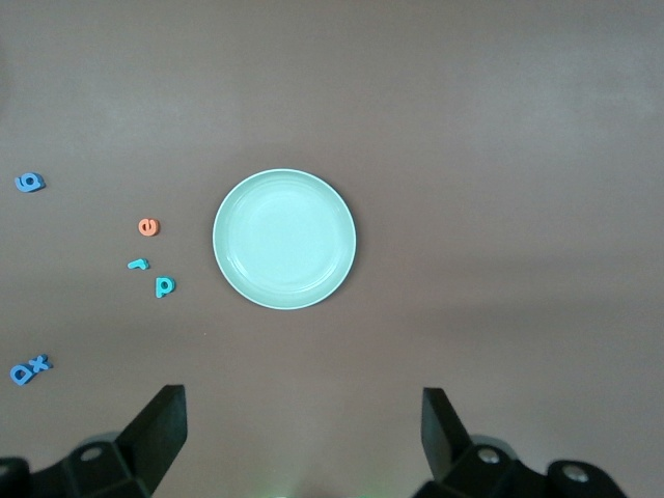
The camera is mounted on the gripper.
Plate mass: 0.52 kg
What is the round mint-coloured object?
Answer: It is a plate.
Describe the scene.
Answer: A round, pale green plate sits on a plain grey-brown surface. Several small blue, teal and orange letter-shaped pieces are scattered to its left. Two black gripper fingers reach in from the bottom edge.
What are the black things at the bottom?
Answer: Gripper fingers
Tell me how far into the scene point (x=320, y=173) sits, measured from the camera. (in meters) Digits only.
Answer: 0.567
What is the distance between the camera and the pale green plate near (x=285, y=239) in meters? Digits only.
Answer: 0.580
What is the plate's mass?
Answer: The plate's mass is 0.52 kg.
